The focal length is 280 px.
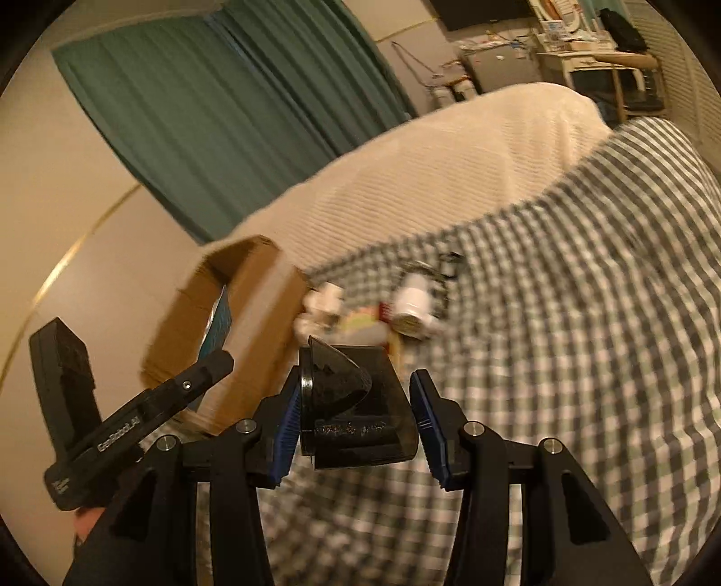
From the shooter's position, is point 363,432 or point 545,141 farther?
point 545,141

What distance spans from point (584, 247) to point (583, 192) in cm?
8.8

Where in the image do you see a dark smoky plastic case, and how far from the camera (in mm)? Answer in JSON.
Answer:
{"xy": [356, 406], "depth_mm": 106}

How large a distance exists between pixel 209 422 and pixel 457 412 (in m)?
0.291

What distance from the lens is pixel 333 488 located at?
0.616 feet

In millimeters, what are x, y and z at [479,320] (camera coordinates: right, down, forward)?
(119, 17, 259)

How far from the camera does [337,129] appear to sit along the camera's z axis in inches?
79.29

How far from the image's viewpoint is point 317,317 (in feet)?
1.194

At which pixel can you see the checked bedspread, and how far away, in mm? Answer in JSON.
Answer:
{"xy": [586, 361], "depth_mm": 155}

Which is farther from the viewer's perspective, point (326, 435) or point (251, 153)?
point (251, 153)

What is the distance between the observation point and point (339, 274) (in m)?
0.427

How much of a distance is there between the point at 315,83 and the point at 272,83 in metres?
0.358

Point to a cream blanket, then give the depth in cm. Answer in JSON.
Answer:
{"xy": [451, 180], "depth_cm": 39.2}

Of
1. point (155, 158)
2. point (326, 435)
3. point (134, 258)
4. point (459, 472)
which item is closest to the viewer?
point (459, 472)

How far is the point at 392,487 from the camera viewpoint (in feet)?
0.555

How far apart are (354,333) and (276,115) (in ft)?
7.067

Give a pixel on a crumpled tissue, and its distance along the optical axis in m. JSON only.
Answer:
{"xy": [322, 307], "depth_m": 0.360}

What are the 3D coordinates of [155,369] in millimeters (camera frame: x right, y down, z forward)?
(-359, 118, 382)

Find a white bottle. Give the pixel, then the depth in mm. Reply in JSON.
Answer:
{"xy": [412, 307], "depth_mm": 280}

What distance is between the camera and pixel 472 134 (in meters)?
0.402

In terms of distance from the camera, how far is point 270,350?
344mm

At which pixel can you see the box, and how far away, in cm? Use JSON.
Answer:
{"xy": [253, 325], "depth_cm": 32.6}

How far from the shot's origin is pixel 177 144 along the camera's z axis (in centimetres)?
101.3
